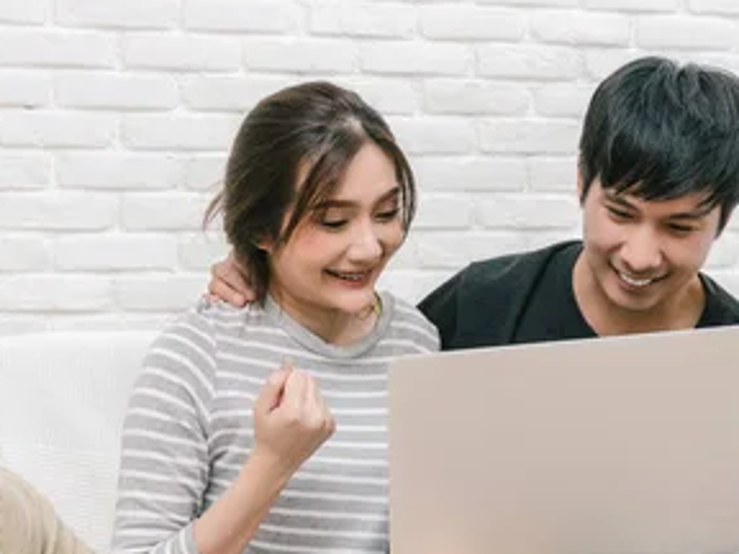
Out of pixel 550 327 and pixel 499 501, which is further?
pixel 550 327

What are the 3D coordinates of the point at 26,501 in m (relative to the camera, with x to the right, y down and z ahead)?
(-0.34, 0.23, 1.60)

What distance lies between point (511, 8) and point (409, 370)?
4.69ft

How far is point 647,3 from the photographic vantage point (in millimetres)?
2628

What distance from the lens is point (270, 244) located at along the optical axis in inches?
60.6

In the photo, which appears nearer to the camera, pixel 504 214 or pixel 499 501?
pixel 499 501

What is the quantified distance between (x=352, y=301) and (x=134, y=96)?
1.05 meters

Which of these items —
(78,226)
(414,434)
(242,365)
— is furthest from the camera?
(78,226)

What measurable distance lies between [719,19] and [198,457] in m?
1.53

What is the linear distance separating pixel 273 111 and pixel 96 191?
38.7 inches

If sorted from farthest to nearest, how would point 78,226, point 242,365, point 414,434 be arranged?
point 78,226
point 242,365
point 414,434

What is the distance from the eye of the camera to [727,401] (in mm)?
1376

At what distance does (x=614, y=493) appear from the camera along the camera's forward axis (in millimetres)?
1381

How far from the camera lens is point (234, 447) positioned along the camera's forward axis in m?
1.48

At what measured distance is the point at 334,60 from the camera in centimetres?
253

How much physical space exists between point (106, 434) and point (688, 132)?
30.8 inches

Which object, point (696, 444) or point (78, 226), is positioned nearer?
point (696, 444)

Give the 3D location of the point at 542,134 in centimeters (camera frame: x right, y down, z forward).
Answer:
(29, -24, 258)

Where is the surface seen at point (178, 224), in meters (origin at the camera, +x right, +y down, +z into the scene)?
(-0.29, -0.08, 2.47)

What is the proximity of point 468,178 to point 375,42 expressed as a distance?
0.26m

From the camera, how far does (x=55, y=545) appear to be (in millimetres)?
1629

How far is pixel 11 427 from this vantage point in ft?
6.14

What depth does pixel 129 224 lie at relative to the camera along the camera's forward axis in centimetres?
246
